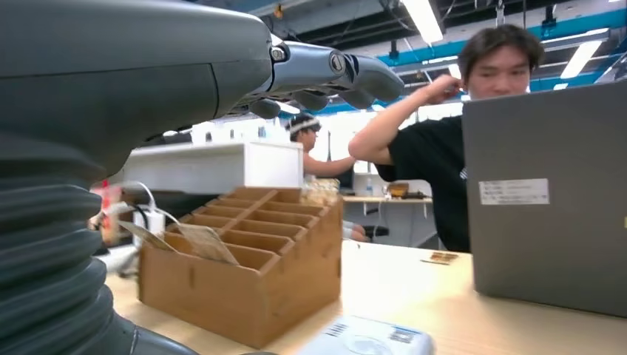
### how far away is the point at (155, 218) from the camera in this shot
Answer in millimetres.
565

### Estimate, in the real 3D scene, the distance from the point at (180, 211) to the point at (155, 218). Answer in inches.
9

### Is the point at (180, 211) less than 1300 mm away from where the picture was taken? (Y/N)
Y

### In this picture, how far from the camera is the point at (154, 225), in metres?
0.56

